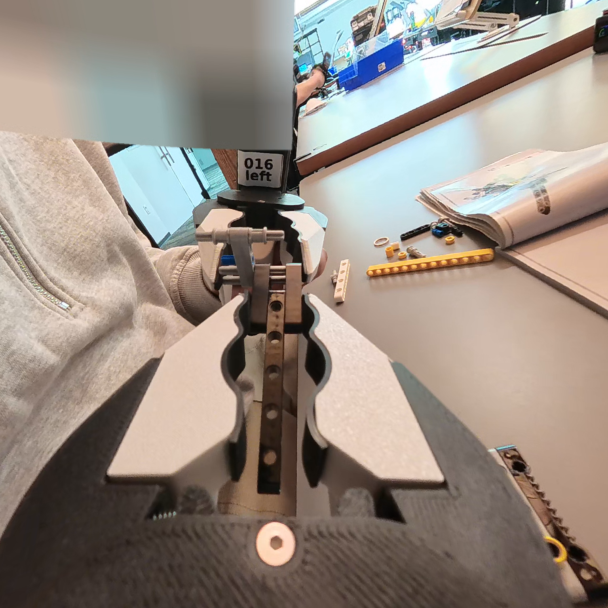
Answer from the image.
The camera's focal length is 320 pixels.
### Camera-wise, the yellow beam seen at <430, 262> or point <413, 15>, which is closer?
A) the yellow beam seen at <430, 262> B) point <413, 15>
A

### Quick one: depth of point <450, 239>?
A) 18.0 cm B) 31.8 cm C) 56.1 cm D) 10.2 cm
B

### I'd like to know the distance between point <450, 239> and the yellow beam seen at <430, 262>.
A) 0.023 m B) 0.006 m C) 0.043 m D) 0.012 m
C

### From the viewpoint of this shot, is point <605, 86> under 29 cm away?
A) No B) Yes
A

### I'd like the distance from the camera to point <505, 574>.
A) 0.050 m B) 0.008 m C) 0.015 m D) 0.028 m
A

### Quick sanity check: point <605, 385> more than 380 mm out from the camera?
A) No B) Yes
A

